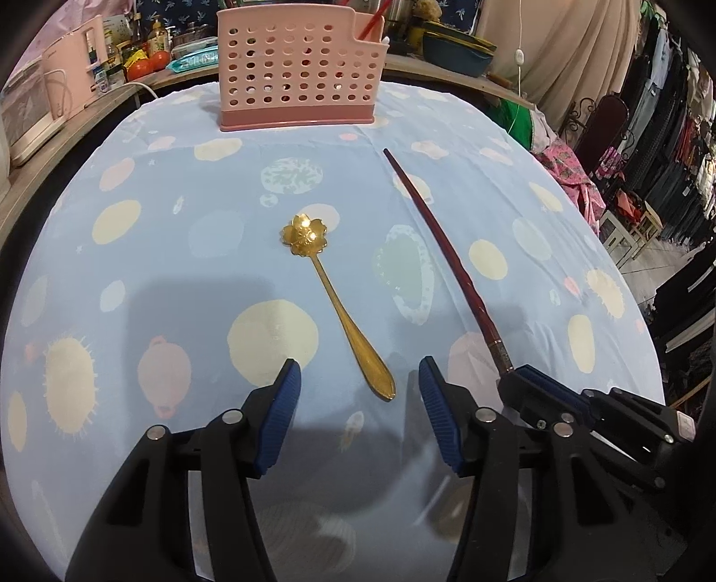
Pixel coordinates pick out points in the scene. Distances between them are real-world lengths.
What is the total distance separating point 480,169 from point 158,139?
37.6 centimetres

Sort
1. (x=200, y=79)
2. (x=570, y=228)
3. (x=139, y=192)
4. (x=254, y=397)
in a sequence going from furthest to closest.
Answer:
(x=200, y=79)
(x=570, y=228)
(x=139, y=192)
(x=254, y=397)

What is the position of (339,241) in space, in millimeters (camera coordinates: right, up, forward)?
(-12, 32, 174)

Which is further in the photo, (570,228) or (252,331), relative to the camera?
(570,228)

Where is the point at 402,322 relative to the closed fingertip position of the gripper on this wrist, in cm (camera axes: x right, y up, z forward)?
(2.4, 1.7, 1.9)

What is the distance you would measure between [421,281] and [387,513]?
0.131 meters

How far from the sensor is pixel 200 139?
0.743 ft

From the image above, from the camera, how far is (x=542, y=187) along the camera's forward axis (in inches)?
10.99

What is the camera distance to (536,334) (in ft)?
0.518

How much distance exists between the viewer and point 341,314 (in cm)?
14.7

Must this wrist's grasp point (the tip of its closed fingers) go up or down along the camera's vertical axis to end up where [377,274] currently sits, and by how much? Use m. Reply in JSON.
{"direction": "up", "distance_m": 0.044}

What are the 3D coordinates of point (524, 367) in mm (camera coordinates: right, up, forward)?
(94, -44, 132)

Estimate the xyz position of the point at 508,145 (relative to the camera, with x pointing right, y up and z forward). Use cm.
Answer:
(23.0, 22.2, 33.5)

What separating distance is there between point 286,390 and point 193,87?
1.861 feet

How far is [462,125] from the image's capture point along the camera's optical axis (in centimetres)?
34.3

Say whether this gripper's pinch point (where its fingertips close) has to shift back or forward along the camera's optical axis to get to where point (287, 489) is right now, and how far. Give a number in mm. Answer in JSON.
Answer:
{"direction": "back", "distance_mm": 35}

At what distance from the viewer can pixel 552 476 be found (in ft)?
0.156

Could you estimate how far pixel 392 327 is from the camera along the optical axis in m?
0.147

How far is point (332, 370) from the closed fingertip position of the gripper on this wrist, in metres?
0.013

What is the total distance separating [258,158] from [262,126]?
0.244 feet

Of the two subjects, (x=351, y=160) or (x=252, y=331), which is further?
(x=351, y=160)

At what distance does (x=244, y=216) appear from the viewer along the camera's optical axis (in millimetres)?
174

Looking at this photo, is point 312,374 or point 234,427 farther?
point 312,374

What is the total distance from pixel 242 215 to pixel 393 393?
0.491 feet

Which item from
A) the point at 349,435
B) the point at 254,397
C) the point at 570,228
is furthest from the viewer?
the point at 570,228

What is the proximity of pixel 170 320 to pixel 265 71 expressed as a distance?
0.251 meters

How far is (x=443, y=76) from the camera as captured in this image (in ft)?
1.716
